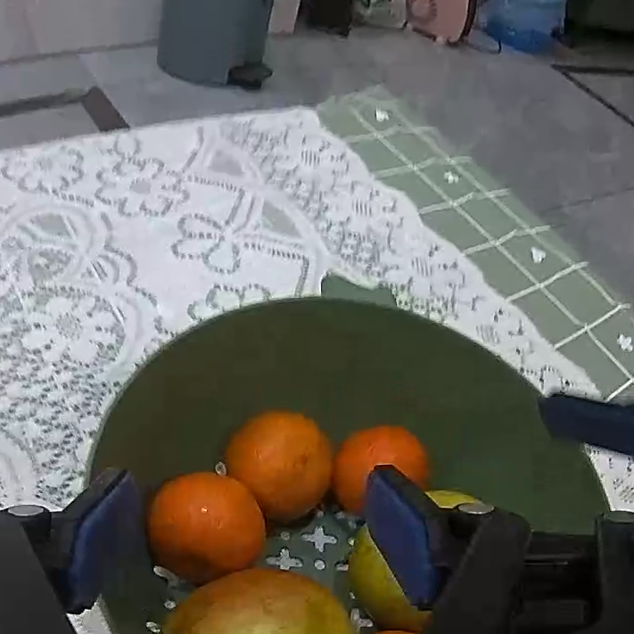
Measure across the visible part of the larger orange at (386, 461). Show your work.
True span ≈ 4.2 cm
Opposite edges: (333, 482), (423, 447)
Span in pixels = sqrt((423 - 333)^2 + (482 - 447)^2) = 97 px
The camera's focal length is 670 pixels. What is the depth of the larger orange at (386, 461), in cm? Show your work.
Distance = focal length * true span / span in pixels = 670 * 4.2 / 97 = 29.0 cm
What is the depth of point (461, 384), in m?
0.28
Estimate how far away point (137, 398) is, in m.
0.23
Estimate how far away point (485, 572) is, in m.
0.08
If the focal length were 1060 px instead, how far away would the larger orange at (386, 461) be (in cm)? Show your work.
Distance = focal length * true span / span in pixels = 1060 * 4.2 / 97 = 45.9 cm
